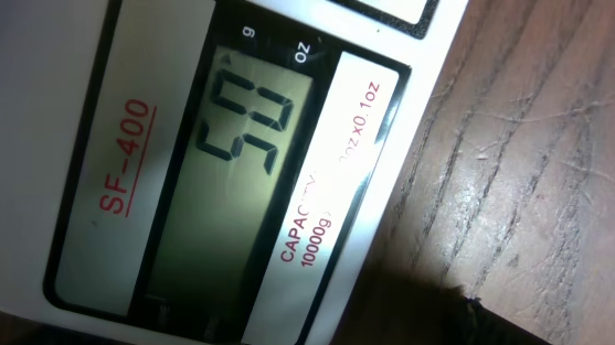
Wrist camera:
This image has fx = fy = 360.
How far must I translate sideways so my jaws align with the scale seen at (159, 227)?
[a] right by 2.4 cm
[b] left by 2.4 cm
[b] left by 2.4 cm
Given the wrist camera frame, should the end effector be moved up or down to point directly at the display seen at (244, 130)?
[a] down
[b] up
[b] up
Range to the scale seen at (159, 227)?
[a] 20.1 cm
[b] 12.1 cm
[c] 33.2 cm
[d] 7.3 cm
[d] 7.3 cm
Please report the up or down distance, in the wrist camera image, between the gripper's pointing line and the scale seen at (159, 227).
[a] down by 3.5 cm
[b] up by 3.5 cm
[b] up by 3.5 cm
